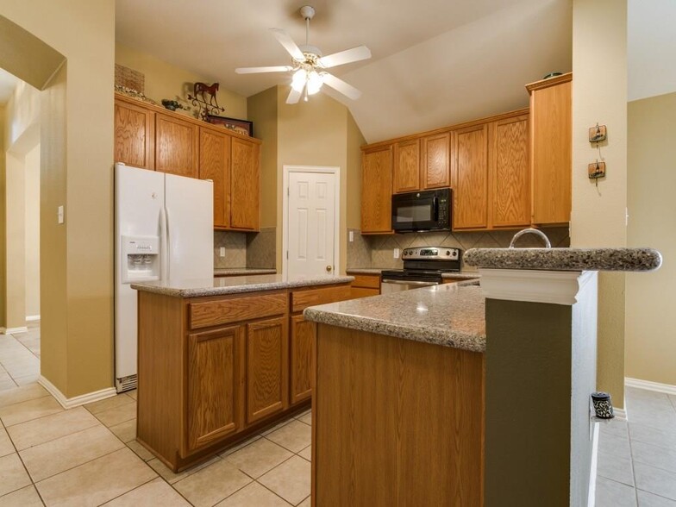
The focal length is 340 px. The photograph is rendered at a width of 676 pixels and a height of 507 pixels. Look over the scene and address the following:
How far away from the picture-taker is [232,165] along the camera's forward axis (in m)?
3.99

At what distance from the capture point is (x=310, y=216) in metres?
4.18

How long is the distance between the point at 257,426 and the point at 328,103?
11.9 feet

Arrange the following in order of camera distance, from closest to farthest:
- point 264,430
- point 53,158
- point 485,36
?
point 264,430 → point 53,158 → point 485,36

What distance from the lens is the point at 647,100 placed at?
290 centimetres

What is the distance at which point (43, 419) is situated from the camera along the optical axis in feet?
7.07

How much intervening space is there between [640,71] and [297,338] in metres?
3.45

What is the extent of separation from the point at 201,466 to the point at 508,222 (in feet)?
10.5

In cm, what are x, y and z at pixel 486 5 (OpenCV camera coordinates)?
(121, -201, 276)

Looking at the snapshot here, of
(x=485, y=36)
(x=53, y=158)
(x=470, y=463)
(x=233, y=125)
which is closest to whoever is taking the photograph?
(x=470, y=463)

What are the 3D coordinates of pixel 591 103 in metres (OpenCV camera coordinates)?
(1.77, -1.04, 2.37)

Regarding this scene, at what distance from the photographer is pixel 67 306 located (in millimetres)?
2330

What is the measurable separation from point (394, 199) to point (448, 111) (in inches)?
44.6

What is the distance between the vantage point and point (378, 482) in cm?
96

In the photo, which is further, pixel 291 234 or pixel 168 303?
pixel 291 234

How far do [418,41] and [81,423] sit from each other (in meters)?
4.07

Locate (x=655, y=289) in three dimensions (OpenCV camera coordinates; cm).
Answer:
(267, 30, 285)

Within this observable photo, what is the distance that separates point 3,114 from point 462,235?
5.95m

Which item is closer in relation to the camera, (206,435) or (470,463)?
(470,463)

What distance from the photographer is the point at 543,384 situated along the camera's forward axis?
0.62 meters

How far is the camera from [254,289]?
1.89 meters

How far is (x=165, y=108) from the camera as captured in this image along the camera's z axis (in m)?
3.46

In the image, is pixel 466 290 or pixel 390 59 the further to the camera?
pixel 390 59
